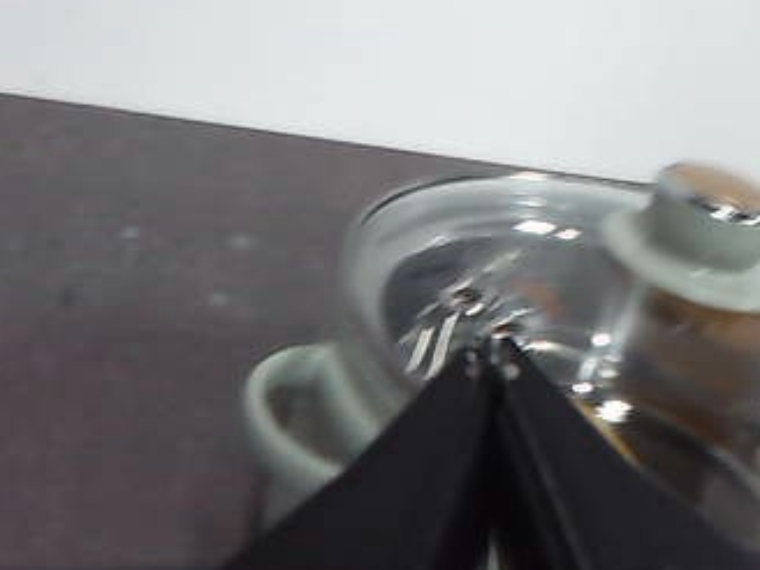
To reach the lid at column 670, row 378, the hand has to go right.
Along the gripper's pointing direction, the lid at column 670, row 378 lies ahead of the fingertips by 21.9 cm.
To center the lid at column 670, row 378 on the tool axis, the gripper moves 6.6 cm right and 13.9 cm down.
